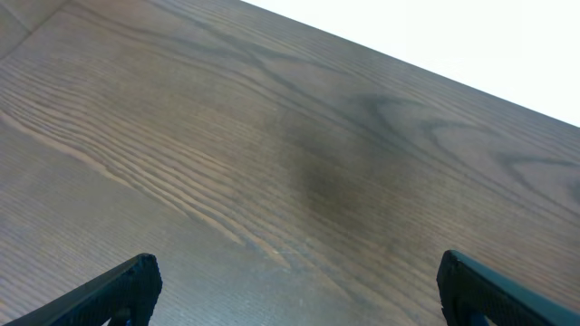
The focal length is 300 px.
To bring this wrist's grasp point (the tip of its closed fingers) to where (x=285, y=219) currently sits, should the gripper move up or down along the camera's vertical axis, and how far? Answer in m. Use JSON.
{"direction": "down", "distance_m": 0.034}

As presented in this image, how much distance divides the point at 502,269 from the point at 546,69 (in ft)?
0.837

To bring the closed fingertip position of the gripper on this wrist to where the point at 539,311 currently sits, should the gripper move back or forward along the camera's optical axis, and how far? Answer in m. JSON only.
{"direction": "back", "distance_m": 0.037}

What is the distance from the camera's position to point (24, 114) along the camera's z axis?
15.78 inches

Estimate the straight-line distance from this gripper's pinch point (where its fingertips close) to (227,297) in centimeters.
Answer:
26.1

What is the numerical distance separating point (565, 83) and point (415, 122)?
0.609ft

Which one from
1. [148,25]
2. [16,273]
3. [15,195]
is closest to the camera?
[16,273]

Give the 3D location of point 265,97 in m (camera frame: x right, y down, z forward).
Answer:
(-0.038, -0.095, 0.422)

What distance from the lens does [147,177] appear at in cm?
37.1

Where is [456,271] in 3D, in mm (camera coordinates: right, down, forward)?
(48, 31, 85)

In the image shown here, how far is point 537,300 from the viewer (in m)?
0.063

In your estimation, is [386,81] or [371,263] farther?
[386,81]

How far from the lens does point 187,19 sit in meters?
0.477

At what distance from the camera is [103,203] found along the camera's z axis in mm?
356

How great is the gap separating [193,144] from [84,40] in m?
0.264

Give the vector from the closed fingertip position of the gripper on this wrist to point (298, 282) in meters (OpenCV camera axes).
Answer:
(0.008, 0.099, 0.233)

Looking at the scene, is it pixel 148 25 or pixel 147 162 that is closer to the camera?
pixel 147 162

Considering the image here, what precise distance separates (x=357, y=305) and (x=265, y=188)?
6.68 inches

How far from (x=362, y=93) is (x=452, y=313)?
14.82 inches

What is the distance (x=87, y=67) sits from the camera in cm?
43.5

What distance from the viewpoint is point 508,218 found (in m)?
0.363

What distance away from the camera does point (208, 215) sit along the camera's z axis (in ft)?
1.162

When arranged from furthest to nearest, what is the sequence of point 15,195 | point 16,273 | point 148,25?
point 148,25 > point 15,195 > point 16,273

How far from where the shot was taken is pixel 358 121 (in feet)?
1.347

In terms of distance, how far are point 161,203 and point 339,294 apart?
235 millimetres

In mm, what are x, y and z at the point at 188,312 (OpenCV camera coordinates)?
(-111, 160, 313)
